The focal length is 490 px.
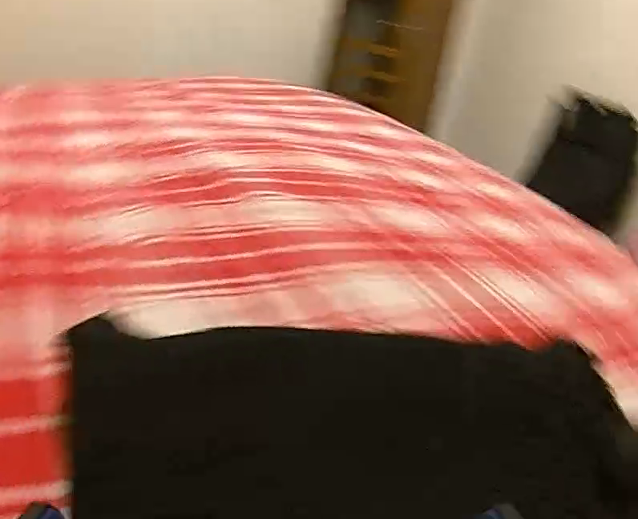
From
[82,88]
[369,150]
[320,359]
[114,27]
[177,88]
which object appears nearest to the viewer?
[320,359]

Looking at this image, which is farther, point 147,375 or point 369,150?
point 369,150

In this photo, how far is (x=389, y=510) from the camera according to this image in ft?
0.641

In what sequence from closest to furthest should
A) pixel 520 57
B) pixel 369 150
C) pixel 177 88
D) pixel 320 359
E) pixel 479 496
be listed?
pixel 479 496 → pixel 320 359 → pixel 369 150 → pixel 177 88 → pixel 520 57

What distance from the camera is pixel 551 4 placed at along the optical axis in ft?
7.696

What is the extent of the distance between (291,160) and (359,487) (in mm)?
549

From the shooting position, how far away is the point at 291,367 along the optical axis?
25.3cm

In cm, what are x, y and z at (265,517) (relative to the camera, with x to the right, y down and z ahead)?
(-2.1, 10.4, 17.8)

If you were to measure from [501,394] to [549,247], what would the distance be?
45.3 centimetres

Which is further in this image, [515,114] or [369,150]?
[515,114]

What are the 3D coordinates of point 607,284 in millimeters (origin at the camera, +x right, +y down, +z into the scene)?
(400, 13, 597)

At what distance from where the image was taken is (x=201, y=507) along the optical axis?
0.176 meters

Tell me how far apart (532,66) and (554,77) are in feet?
0.544

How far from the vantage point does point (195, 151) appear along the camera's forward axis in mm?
666

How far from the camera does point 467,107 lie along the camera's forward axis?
2941 millimetres

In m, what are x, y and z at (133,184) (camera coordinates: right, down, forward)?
(-0.207, -0.092, 0.531)

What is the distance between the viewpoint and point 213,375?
23.8 cm

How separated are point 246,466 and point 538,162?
2549 millimetres

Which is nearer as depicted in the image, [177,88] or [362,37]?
[177,88]

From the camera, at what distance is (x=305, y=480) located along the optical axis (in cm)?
20.0

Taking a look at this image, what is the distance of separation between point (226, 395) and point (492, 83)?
3.013m

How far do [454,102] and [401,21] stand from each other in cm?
88.7

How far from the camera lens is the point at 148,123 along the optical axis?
79.6 centimetres
